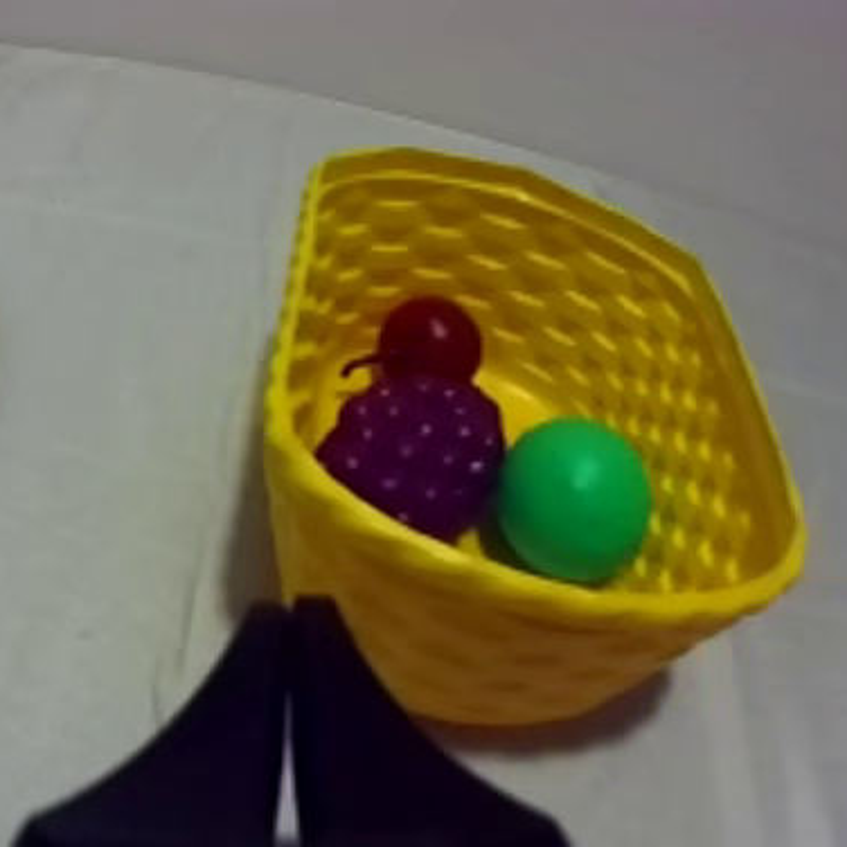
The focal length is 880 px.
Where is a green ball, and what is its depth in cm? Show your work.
Position in the image: (573, 501)
Edge pixels: (496, 501), (652, 501)
Apparent size = 652 − 496 = 156 px
True size ≈ 6.1 cm
Distance from the camera = focal length × true size ÷ apparent size = 880 × 6.1 ÷ 156 = 34.4 cm
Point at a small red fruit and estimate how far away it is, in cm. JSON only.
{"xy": [431, 339], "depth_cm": 37.7}
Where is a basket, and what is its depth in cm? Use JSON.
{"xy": [535, 631], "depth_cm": 22.2}
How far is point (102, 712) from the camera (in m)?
0.269
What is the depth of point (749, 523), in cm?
28.4
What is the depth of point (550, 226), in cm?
37.7
